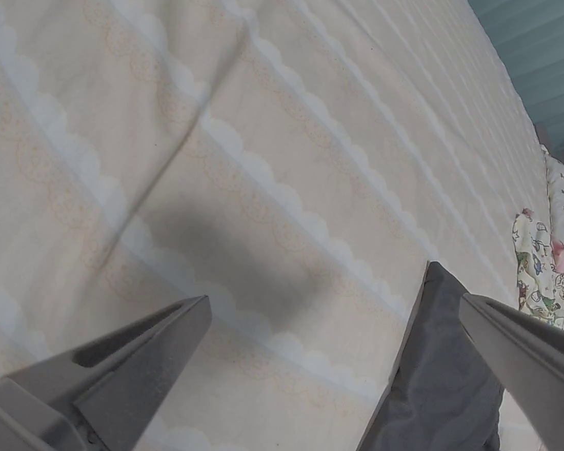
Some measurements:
Q1. Taking point 375,101 as the closer one, how much farther is point 518,271? (in cm)
A1. Roughly 19.6 cm.

Q2. Taking point 163,345 as the closer one, how much farther is point 92,115? (in cm)
A2. Roughly 4.0 cm.

Q3. Taking point 362,205 as the closer one, how much farther is point 555,48? (in cm)
A3. Roughly 48.0 cm.

Q4. What's the depth to point 229,132? (in cm)
A4. That's 16.0 cm.

